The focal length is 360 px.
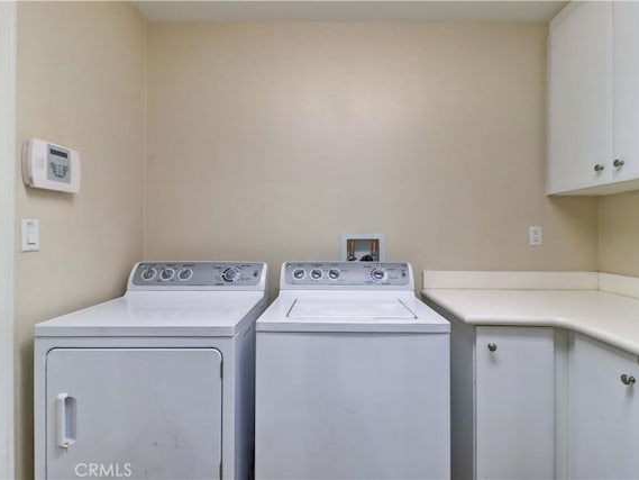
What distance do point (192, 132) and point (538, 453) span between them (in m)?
2.24

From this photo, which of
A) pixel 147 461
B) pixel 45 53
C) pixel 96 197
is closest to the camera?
pixel 147 461

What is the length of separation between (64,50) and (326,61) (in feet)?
4.09

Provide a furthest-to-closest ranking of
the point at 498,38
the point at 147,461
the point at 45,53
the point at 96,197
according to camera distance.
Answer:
the point at 498,38
the point at 96,197
the point at 45,53
the point at 147,461

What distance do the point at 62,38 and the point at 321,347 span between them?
1.54 meters

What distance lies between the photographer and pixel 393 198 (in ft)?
6.72

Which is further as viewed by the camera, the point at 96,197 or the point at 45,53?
the point at 96,197

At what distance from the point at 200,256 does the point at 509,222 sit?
178 cm

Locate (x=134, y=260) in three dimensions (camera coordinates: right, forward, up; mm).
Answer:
(-1008, 1979, -109)

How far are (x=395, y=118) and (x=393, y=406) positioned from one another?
1.53m

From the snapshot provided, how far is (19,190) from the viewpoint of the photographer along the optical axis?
1.22m

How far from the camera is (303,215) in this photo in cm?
207

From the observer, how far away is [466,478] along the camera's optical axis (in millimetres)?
1440

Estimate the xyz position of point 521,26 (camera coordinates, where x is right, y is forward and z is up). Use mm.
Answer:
(1151, 2007, 1213)

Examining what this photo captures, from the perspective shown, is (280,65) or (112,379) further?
(280,65)

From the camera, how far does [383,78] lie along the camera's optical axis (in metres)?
2.05

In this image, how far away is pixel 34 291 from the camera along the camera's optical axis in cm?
129

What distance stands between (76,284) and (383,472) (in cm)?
139

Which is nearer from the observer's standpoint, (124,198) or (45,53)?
(45,53)

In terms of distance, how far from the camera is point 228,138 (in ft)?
6.84

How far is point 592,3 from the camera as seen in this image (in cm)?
161

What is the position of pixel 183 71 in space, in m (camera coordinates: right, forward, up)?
(-0.78, 2.09, 0.97)

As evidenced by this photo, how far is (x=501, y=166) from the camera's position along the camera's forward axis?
203 centimetres
